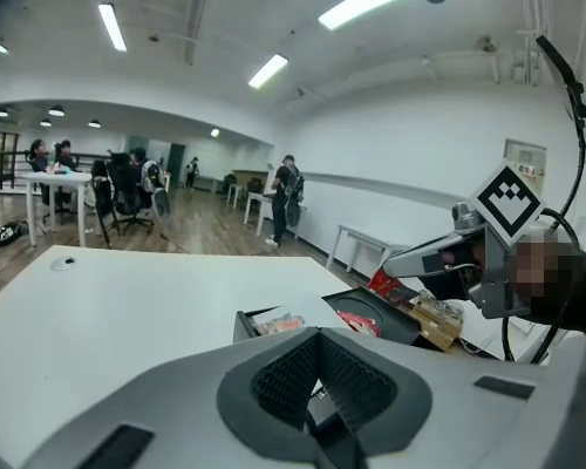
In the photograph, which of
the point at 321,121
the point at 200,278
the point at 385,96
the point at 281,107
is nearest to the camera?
the point at 200,278

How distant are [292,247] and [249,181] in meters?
2.986

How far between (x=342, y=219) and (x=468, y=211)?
8.990ft

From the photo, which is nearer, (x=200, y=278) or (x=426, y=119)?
(x=200, y=278)

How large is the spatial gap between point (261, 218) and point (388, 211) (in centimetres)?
224.1

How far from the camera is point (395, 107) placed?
79.05 inches

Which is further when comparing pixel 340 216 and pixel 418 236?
pixel 340 216

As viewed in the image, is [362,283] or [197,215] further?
[197,215]

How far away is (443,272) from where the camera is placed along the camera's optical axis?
0.483ft

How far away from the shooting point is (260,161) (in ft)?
17.080

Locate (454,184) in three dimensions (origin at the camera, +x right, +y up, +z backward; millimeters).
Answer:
(1736, 575, -1454)

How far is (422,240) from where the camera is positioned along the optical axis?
177.2cm

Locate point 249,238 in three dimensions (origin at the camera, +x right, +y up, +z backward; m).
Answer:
(-0.769, -0.069, -3.104)

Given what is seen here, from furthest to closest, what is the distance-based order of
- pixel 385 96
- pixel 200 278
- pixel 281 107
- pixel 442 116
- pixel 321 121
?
pixel 281 107 → pixel 321 121 → pixel 385 96 → pixel 442 116 → pixel 200 278

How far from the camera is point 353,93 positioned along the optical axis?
103.68 inches

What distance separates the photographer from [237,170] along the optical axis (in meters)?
5.481

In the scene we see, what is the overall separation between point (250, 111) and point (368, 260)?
4189 mm

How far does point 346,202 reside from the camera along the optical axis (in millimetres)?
2773

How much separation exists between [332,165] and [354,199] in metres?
0.824

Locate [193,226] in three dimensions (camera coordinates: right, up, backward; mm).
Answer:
(-1715, 139, -2939)

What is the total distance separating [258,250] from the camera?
106.60 inches

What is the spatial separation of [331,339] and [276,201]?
2843 millimetres

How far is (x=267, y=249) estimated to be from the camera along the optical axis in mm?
2866
